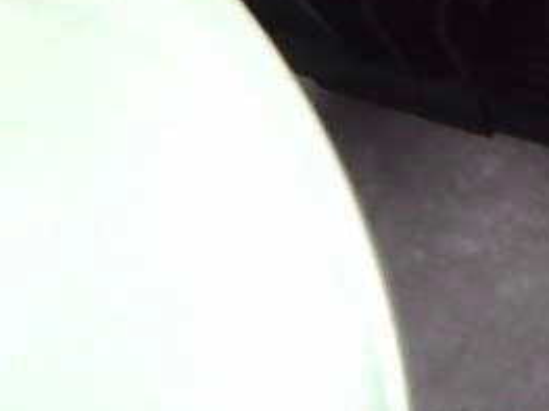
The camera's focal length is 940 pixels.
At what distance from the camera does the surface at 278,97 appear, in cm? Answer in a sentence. From the lens, the surface at 278,97 is about 13.1 cm away.
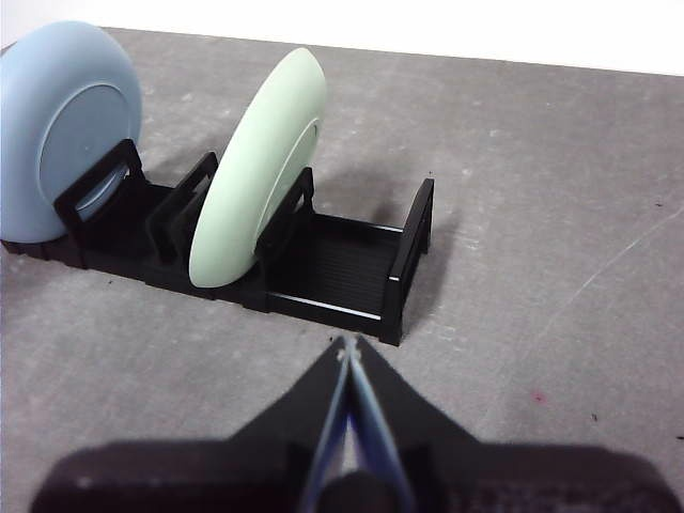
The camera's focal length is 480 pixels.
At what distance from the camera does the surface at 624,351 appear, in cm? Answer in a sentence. From the lens, the surface at 624,351 is about 36.6 cm away.
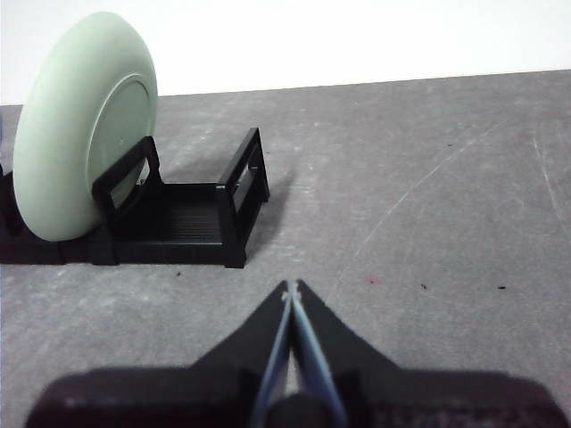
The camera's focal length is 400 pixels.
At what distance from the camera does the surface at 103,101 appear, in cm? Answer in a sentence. From the lens, the surface at 103,101 is about 29.8 cm away.
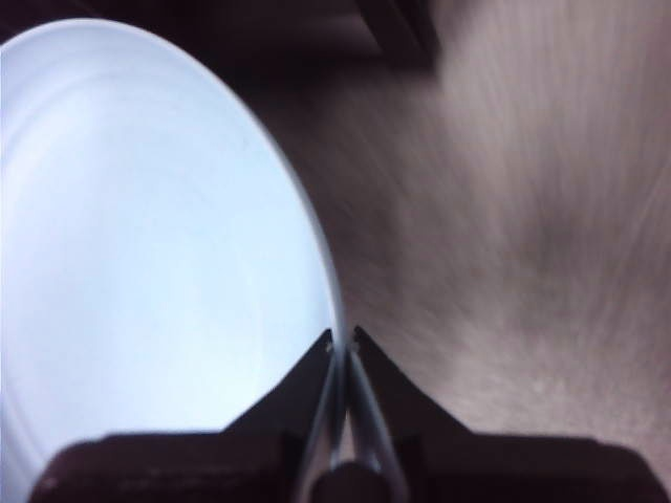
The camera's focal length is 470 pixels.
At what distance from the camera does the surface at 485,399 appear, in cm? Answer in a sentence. From the lens, the surface at 485,399 is about 17.4 cm away.
